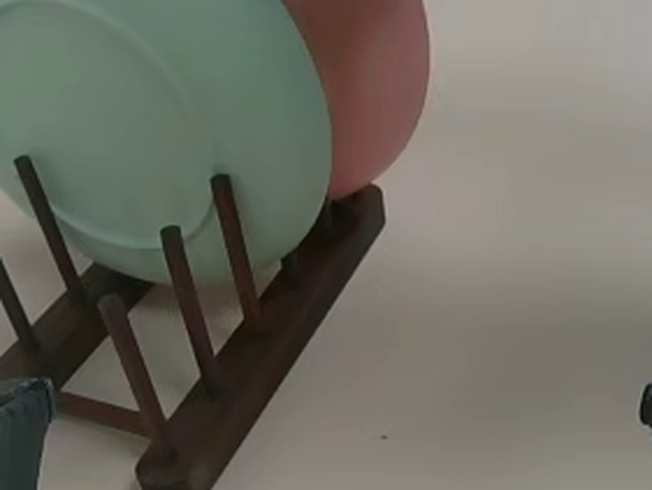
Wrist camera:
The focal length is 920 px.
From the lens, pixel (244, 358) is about 14.2 in away.
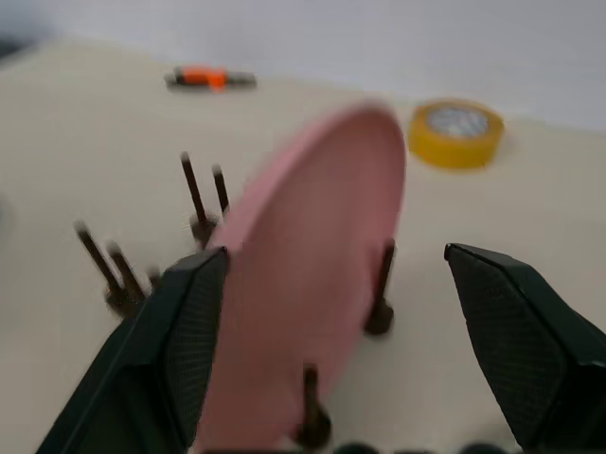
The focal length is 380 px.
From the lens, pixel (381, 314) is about 10.7 in away.
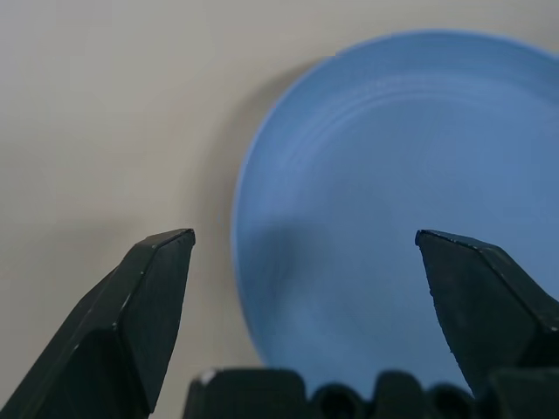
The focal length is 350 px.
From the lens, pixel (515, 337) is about 2.6 in away.
